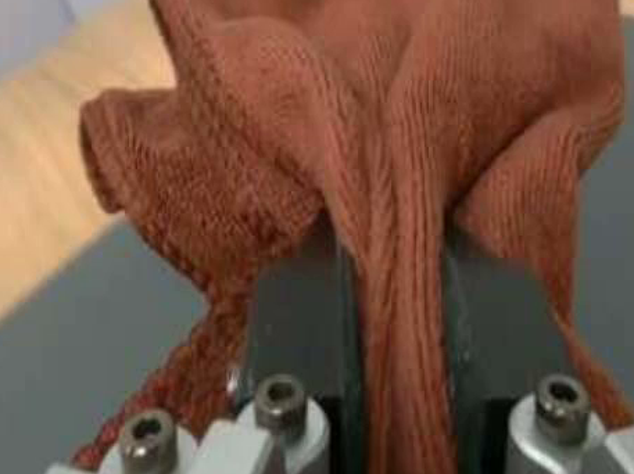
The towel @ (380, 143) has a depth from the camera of 13.0 cm.
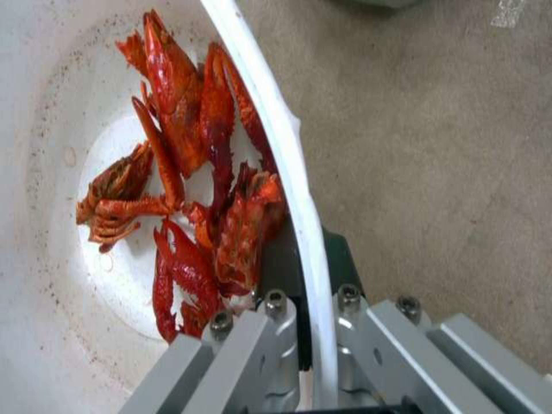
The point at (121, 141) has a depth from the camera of 18.4 cm.
